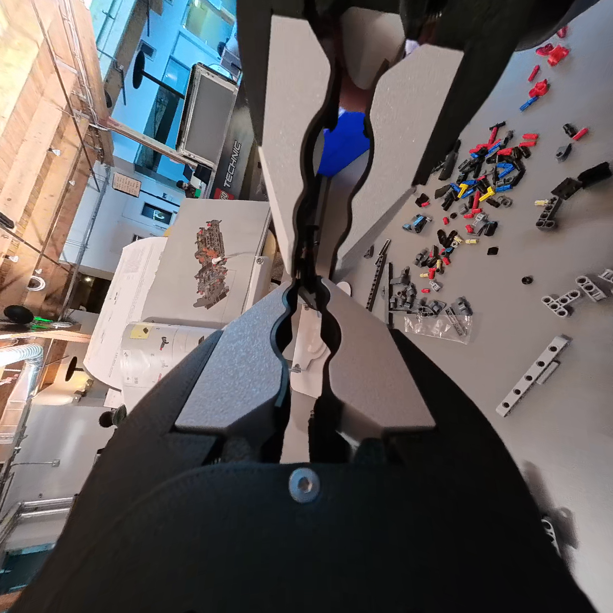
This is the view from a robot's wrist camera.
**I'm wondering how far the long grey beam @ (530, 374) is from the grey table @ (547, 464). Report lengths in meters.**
Around 0.072 m.

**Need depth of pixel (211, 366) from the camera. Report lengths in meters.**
Around 0.080 m.

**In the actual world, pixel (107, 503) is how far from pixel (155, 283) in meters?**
Around 0.483 m.

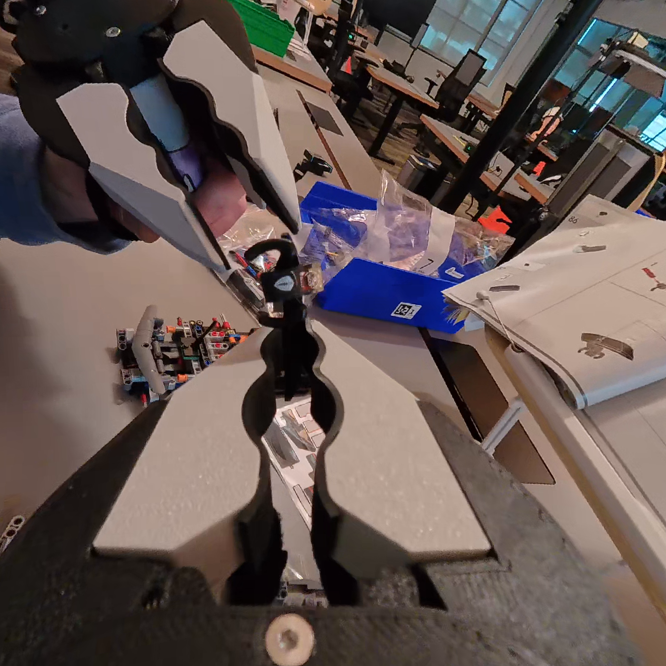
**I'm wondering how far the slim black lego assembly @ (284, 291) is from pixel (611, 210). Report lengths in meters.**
Around 0.490 m.

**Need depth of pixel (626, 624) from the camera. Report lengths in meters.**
Around 0.440 m.

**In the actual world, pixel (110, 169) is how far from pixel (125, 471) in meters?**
Around 0.117 m.

